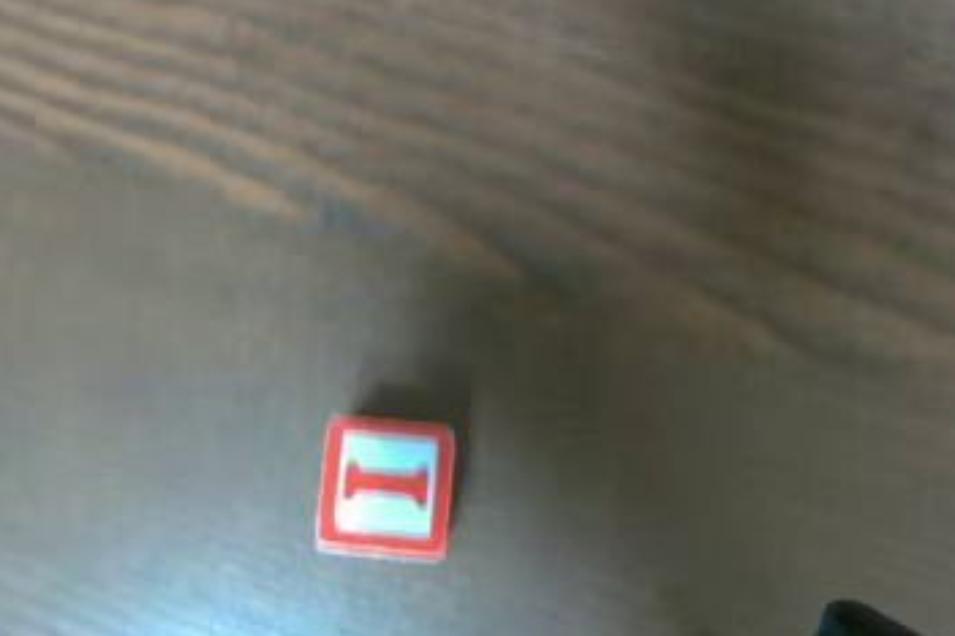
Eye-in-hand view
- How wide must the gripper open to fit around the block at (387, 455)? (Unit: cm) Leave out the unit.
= 2.9
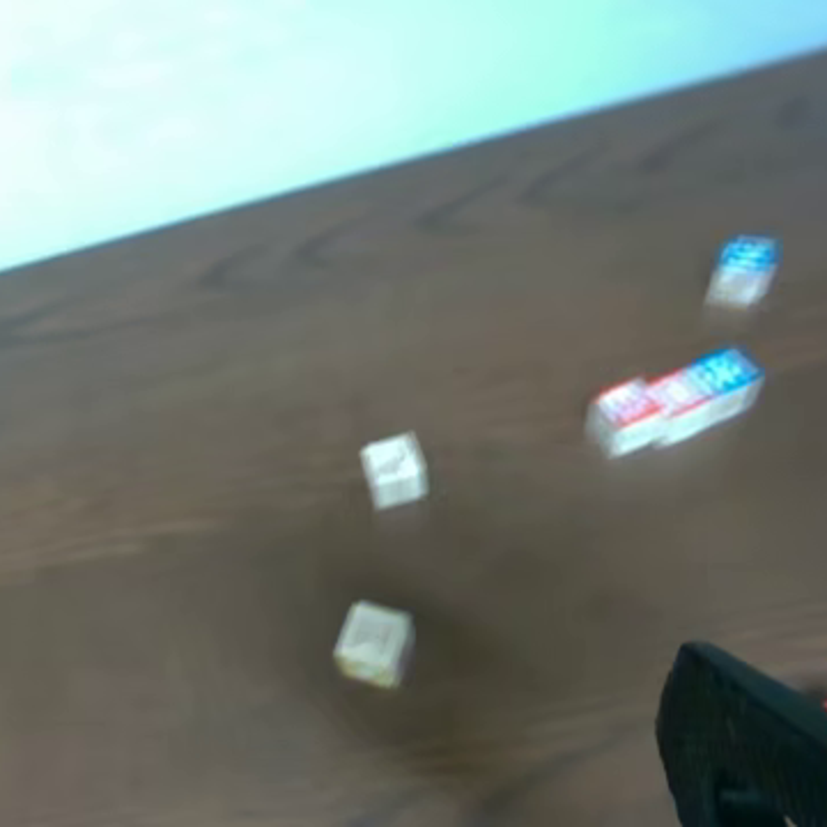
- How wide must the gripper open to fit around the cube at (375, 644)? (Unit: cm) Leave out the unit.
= 3.8
